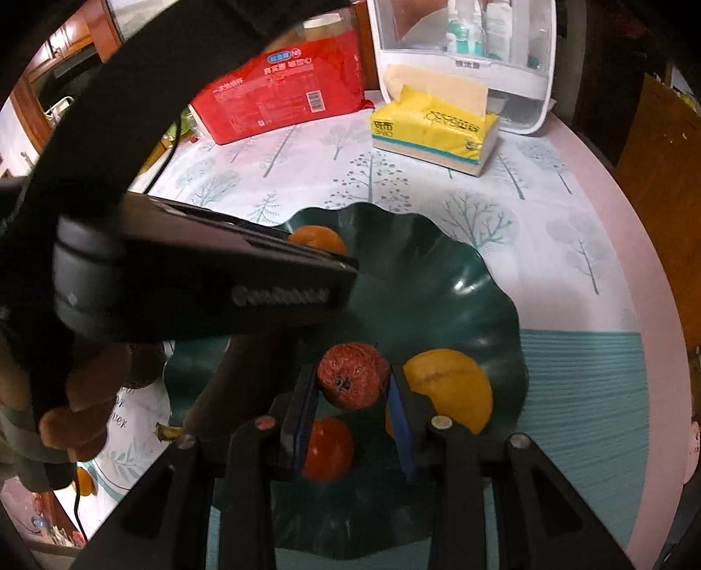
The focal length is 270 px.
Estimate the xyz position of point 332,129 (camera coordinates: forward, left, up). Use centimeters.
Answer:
(33.6, 2.8, 25.3)

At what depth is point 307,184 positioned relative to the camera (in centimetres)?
27.1

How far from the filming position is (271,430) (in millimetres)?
73

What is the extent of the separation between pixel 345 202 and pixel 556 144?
35.2 cm

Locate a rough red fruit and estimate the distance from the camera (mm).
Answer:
[353,374], 105 mm

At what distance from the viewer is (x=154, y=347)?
16.8 cm

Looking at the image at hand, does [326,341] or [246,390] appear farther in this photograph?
[326,341]

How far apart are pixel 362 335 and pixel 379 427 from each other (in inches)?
2.31

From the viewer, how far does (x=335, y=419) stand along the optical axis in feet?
0.43

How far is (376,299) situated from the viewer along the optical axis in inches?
7.11

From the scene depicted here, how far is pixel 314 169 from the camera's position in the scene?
0.928ft

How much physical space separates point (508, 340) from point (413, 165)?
0.698ft

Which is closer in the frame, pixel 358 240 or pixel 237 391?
pixel 237 391

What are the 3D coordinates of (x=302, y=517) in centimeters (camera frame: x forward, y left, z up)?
(11.3, 2.8, -12.2)

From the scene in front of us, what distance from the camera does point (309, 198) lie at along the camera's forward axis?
257mm

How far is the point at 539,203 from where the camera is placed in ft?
0.69

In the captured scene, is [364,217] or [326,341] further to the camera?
[364,217]

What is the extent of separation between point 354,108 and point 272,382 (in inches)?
16.46
